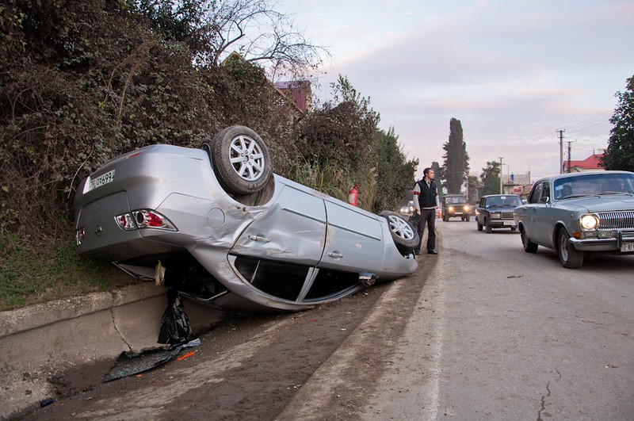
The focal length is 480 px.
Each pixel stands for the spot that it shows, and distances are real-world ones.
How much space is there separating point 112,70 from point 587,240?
294 inches

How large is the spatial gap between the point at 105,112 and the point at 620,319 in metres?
6.33

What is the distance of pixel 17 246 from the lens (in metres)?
5.15

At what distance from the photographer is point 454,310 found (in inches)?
206

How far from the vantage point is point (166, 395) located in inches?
139

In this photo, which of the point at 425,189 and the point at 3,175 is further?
the point at 425,189

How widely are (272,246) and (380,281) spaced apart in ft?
8.54

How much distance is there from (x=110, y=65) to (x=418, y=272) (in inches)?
216

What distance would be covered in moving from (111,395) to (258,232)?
1.91 metres

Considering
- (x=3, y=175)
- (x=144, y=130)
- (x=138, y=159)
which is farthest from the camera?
(x=144, y=130)

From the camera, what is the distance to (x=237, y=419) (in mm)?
2924

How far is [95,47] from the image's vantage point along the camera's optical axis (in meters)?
6.40

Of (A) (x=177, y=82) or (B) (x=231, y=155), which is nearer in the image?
(B) (x=231, y=155)

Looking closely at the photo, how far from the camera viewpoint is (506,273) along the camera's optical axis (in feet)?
25.1

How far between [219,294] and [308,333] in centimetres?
101

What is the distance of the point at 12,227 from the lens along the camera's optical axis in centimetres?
536

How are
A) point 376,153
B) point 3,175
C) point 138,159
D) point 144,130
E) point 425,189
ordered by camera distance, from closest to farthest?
point 138,159 → point 3,175 → point 144,130 → point 425,189 → point 376,153

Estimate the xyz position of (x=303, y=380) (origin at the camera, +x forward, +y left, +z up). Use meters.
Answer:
(3.48, 0.10, -1.24)

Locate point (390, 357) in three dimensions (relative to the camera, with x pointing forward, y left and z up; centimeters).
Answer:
(384, -59, -117)

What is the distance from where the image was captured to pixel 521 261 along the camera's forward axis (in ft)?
30.2

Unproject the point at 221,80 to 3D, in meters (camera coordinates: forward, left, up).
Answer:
(8.96, 1.79, 2.43)

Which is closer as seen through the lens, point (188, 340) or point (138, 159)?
point (138, 159)

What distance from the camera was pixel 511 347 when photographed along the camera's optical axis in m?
4.02
